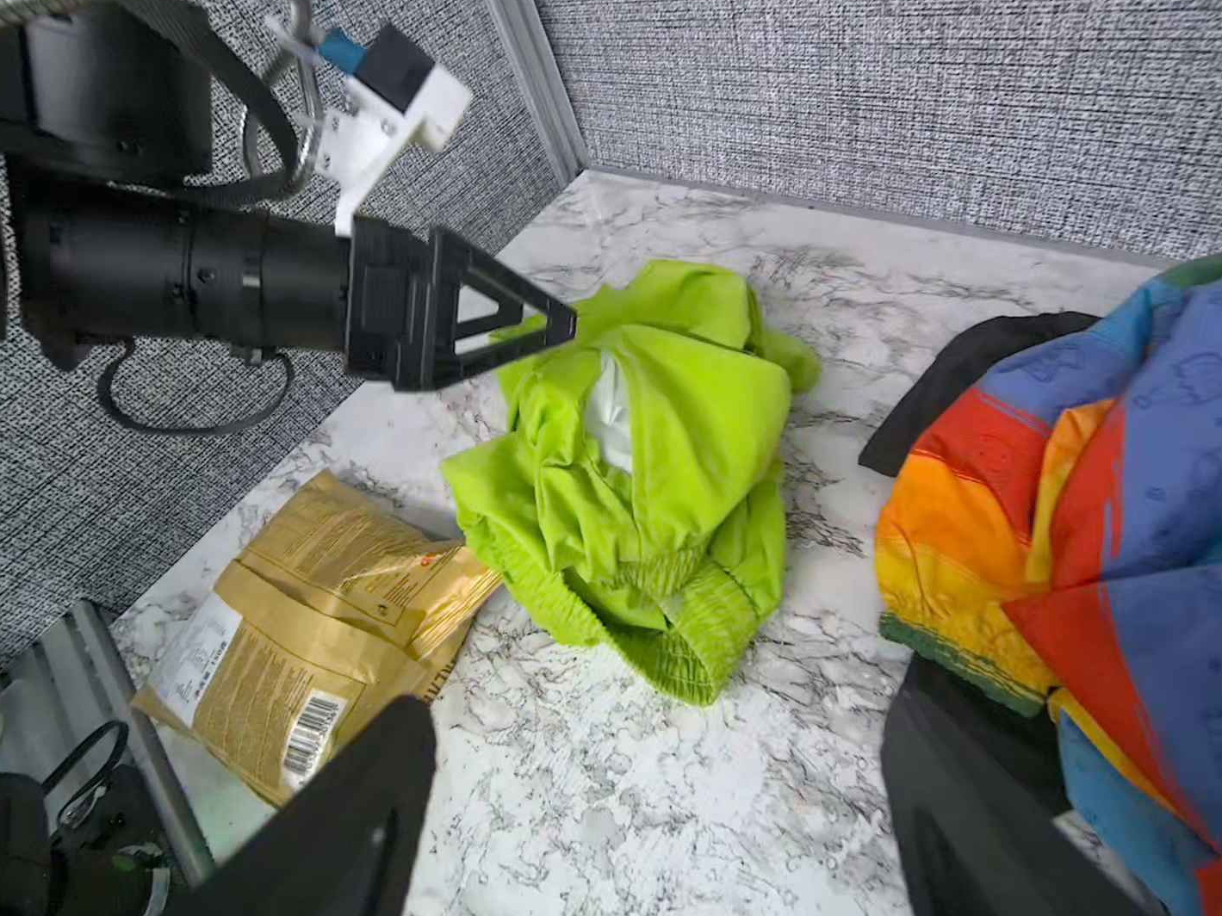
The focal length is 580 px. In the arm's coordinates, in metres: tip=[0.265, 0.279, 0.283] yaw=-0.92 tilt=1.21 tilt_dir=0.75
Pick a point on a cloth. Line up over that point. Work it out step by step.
Cloth: at (641, 555)
Where the gripper would land: (796, 880)
Offset right in the image ≈ -0.054 m
Offset up in the image ≈ 0.127 m
Image right, in the arm's axes = (cos(yaw), sin(yaw)) = (cos(-0.92), sin(-0.92)) = (0.606, -0.796)
Image up, in the arm's axes = (-sin(yaw), cos(yaw)) = (0.796, 0.606)
Move = offset right × image right + offset up × image up = -0.054 × (0.606, -0.796) + 0.127 × (0.796, 0.606) = (0.068, 0.120) m
Goal = tip + move = (0.265, 0.279) + (0.068, 0.120) = (0.333, 0.399) m
Distance to move = √(0.068² + 0.120²) = 0.138 m
Lined up to begin with (within 0.02 m)? 0.138 ≥ 0.02, so no
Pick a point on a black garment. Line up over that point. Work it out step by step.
Black garment: at (1002, 337)
Where the gripper would land: (796, 880)
Offset right in the image ≈ 0.201 m
Offset up in the image ≈ 0.289 m
Image right, in the arm's axes = (cos(yaw), sin(yaw)) = (cos(-0.92), sin(-0.92)) = (0.606, -0.796)
Image up, in the arm's axes = (-sin(yaw), cos(yaw)) = (0.796, 0.606)
Move = offset right × image right + offset up × image up = 0.201 × (0.606, -0.796) + 0.289 × (0.796, 0.606) = (0.352, 0.015) m
Goal = tip + move = (0.265, 0.279) + (0.352, 0.015) = (0.617, 0.294) m
Distance to move = √(0.352² + 0.015²) = 0.352 m
Lined up to begin with (within 0.02 m)? 0.352 ≥ 0.02, so no
